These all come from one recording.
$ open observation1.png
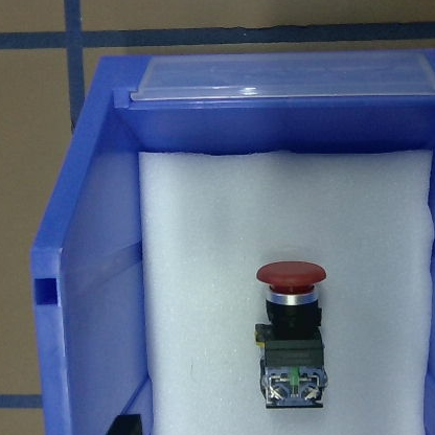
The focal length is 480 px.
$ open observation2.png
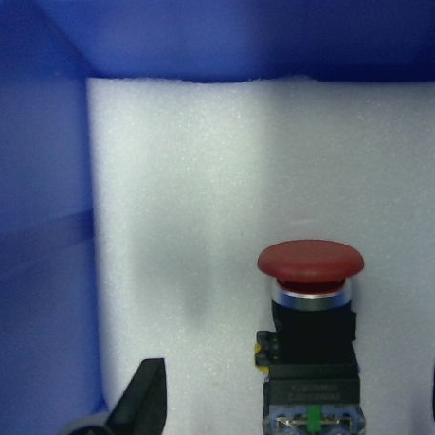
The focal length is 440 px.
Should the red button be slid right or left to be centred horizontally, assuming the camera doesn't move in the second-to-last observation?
left
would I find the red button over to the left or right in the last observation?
right
